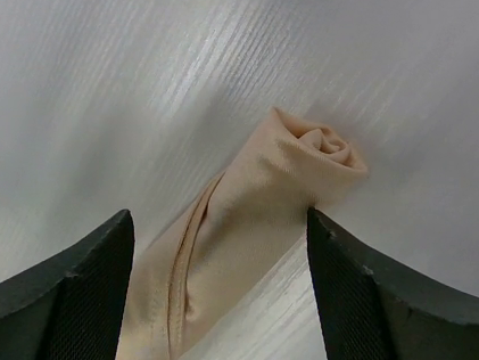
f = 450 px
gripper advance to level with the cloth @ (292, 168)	11 millimetres
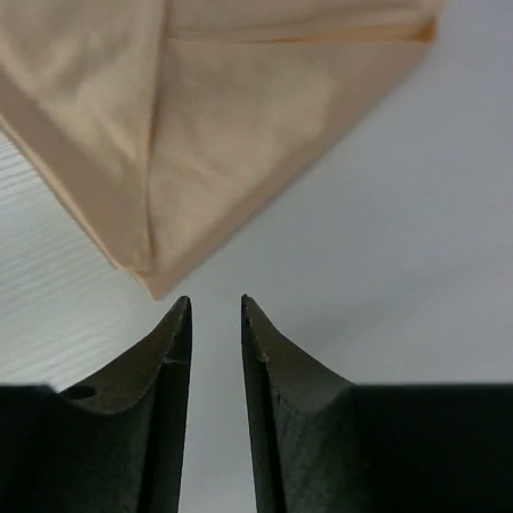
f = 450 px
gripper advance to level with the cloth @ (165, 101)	141 millimetres
